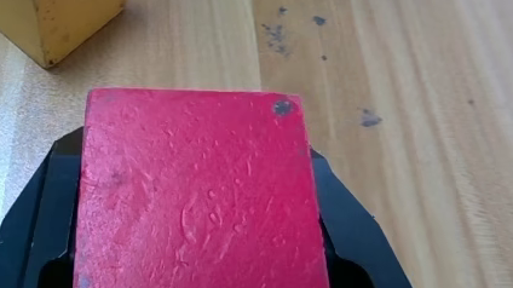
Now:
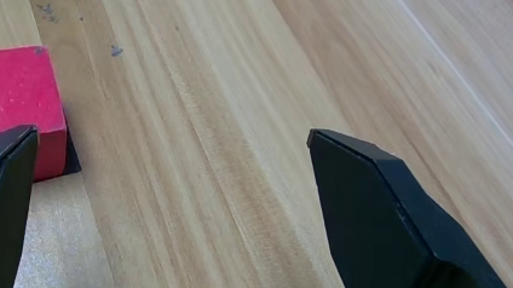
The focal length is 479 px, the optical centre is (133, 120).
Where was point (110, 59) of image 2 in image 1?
[360, 131]
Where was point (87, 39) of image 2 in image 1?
[329, 90]
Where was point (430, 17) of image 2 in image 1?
out of view
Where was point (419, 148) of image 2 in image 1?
out of view
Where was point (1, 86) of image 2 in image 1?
[216, 169]
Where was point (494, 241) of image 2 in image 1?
out of view
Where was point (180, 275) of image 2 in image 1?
out of view
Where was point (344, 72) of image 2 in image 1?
out of view
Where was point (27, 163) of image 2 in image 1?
on the gripper
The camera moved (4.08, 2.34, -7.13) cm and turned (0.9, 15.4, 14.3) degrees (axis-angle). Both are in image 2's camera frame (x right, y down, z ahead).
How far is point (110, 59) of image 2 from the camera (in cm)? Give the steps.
In image 1: (360, 131)
Lens distortion: small
Corrected for the turn = (360, 131) rotated by (-0.9, -15.4, -14.3) degrees = (215, 101)
Parallax in x = 215 − 110 = 105 px
Pixels from centre = 215 − 133 = 82 px
Depth = (focal length × move right − pixels from centre × move ahead) ÷ parallax = (479 × 4.08 − 82 × (-7.13)) ÷ 105 = (1954.32 − (-584.66)) ÷ 105 = 2538.98 ÷ 105 = 24.2 cm
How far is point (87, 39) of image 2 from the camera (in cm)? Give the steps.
In image 1: (329, 90)
Lens distortion: small
Corrected for the turn = (329, 90) rotated by (-0.9, -15.4, -14.3) degrees = (180, 70)
Parallax in x = 180 − 87 = 93 px
Pixels from centre = 180 − 133 = 47 px
Depth = (focal length × move right − pixels from centre × move ahead) ÷ parallax = (479 × 4.08 − 47 × (-7.13)) ÷ 93 = (1954.32 − (-335.11)) ÷ 93 = 2289.43 ÷ 93 = 24.6 cm
